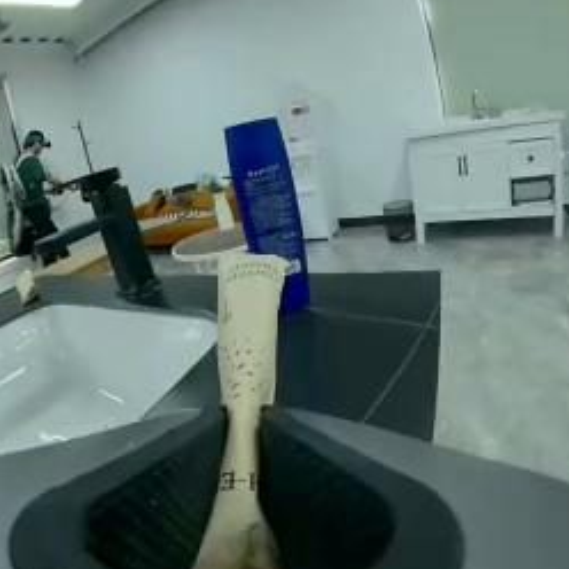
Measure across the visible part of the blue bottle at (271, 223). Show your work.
True size ≈ 17.8 cm
Opposite edges: (252, 123), (288, 312)
Size in the image = √((288 - 252)² + (312 - 123)²) = 192 px
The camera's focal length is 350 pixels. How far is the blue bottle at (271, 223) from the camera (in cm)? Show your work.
Distance from the camera = focal length · true size / size in the image = 350 · 17.8 / 192 = 32.4 cm
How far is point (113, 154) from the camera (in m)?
4.355
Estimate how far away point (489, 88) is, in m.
2.159
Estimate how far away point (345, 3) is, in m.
2.433
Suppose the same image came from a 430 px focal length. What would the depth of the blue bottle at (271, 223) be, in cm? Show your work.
Distance from the camera = focal length · true size / size in the image = 430 · 17.8 / 192 = 39.9 cm
